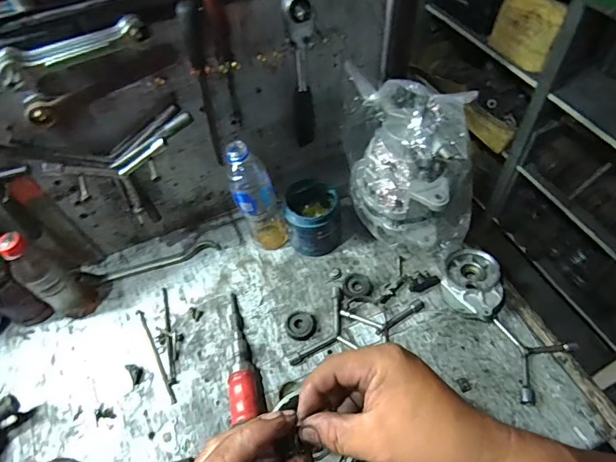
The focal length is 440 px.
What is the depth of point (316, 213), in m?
0.680
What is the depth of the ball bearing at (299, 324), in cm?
66.4
